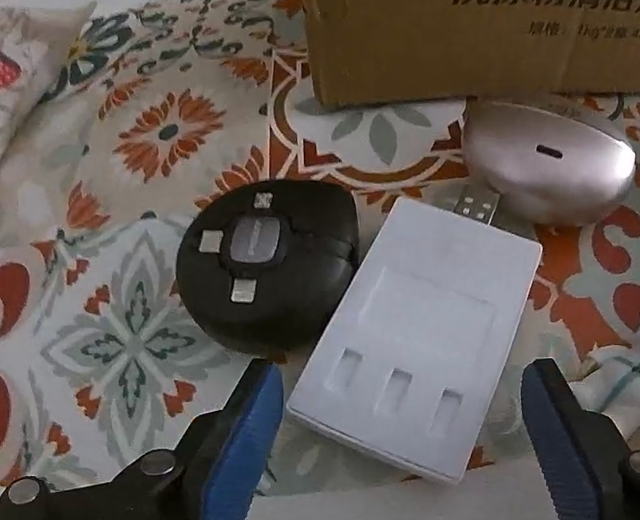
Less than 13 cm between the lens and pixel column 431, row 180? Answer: nope
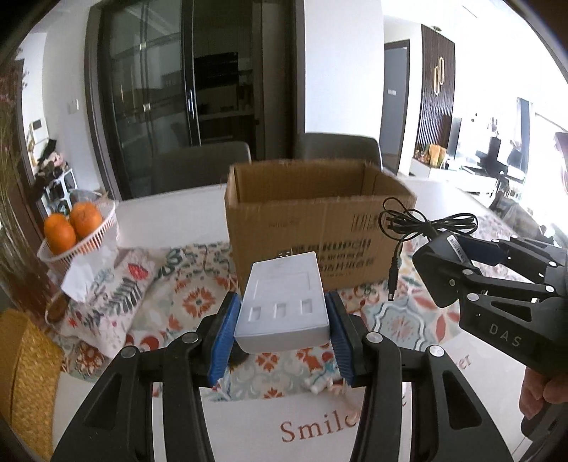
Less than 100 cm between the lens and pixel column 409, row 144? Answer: nope
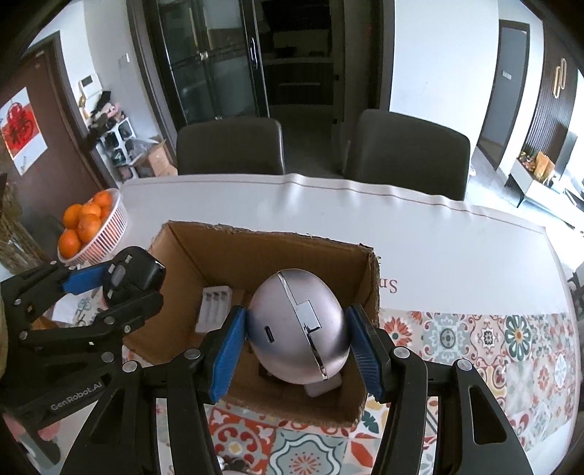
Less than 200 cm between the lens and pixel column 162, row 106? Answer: yep
